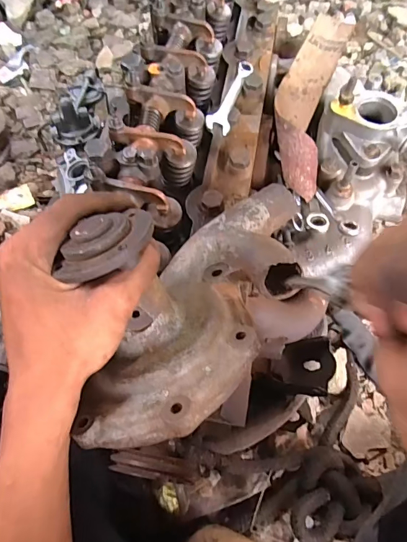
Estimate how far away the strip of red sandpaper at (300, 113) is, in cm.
45.5
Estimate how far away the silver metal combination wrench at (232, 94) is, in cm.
43.4
